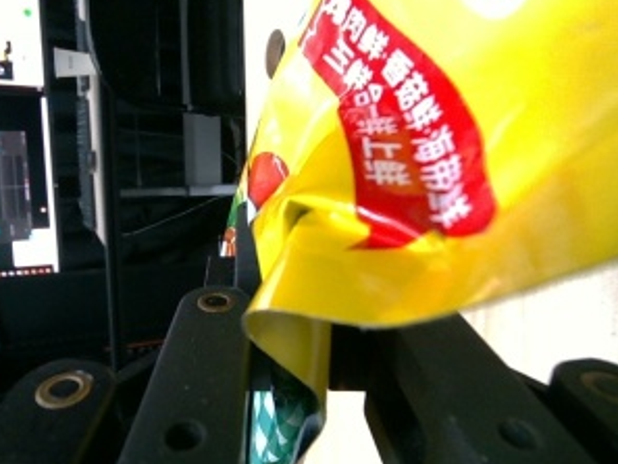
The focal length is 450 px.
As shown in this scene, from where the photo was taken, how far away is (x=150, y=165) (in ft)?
6.367

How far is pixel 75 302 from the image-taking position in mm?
1637

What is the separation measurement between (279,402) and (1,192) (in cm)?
172.7

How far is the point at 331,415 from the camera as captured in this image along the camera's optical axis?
0.420 metres

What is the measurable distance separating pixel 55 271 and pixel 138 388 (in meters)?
1.736

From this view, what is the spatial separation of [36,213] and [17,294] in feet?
1.061

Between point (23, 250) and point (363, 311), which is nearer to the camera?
point (363, 311)

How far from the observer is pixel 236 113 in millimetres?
1234

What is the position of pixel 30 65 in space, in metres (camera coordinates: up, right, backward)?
(0.555, -0.926, -1.407)

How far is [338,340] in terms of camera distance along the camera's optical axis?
0.087m

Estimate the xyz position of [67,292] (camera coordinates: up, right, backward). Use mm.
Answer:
(-228, -913, -1615)

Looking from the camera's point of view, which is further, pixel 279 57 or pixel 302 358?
pixel 279 57

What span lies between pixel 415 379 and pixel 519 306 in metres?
0.202

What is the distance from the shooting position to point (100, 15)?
0.929 m

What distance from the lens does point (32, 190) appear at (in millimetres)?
1477

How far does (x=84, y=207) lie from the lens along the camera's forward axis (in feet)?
5.099

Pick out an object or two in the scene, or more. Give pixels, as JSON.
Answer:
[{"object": "pouch", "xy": [444, 142]}]

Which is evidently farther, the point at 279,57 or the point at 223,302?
the point at 279,57
